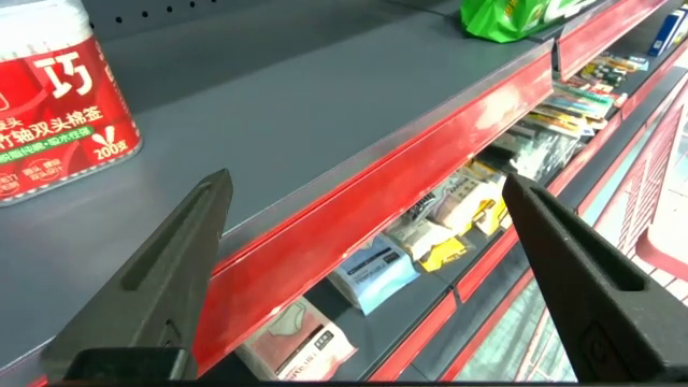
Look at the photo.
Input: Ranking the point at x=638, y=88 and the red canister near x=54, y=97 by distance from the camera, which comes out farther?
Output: The point at x=638, y=88
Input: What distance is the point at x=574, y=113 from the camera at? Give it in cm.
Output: 93.0 cm
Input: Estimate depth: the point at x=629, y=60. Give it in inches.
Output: 47.5 in
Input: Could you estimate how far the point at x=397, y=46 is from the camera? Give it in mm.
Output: 324 mm
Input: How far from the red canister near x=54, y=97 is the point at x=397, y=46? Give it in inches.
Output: 10.3 in
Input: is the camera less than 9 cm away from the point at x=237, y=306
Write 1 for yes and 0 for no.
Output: 0
